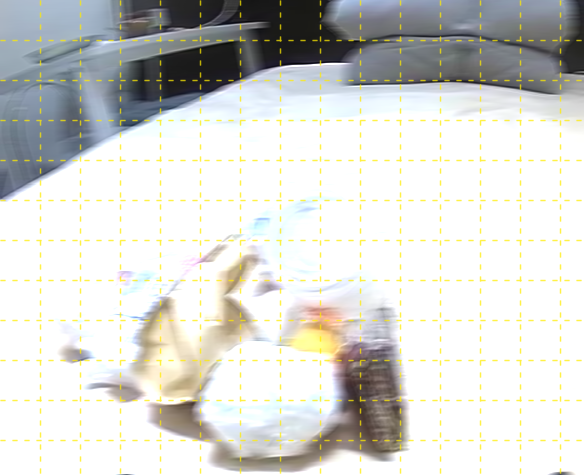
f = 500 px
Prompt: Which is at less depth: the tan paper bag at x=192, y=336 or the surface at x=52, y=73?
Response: I'd say the tan paper bag at x=192, y=336.

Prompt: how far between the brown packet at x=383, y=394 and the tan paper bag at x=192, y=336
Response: ~3.5 inches

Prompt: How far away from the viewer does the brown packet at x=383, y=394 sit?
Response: 7.9 inches or so.

